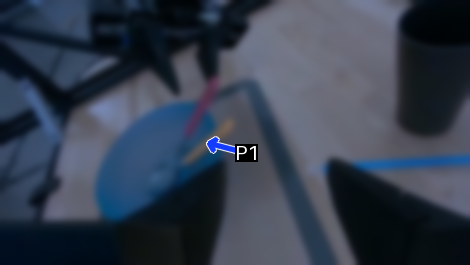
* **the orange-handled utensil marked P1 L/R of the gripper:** Left.
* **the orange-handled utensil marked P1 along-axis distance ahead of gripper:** 17 cm.
